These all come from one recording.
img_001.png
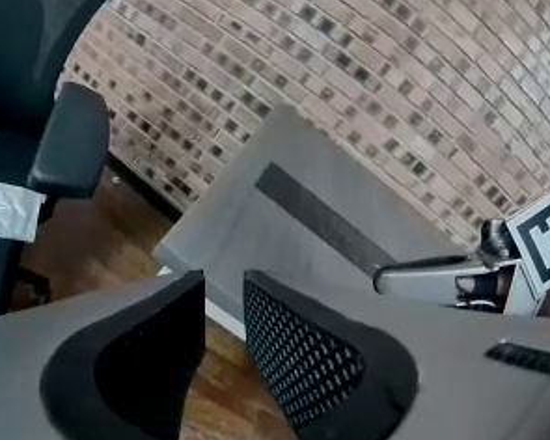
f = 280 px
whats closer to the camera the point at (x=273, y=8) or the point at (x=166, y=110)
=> point at (x=273, y=8)
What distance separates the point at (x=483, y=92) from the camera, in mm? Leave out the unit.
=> 752
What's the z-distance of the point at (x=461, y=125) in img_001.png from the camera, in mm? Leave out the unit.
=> 817
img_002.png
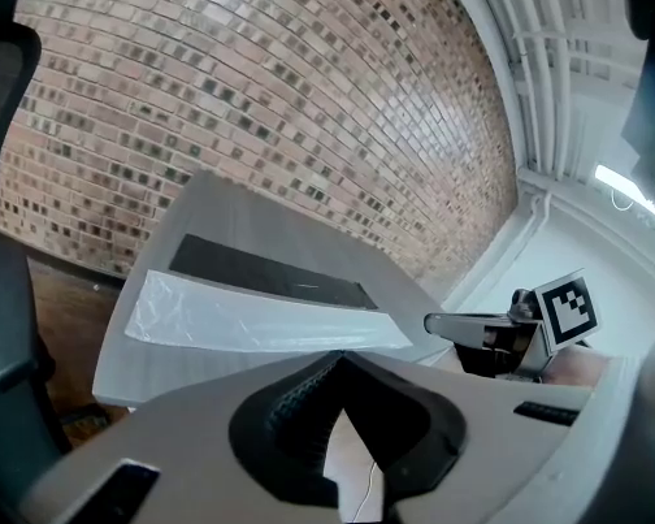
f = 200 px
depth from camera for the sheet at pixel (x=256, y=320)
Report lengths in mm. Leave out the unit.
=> 256
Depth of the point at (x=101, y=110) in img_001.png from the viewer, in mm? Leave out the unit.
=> 328
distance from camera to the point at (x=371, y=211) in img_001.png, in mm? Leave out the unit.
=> 642
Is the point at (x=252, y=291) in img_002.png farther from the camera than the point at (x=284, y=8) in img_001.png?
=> Nope
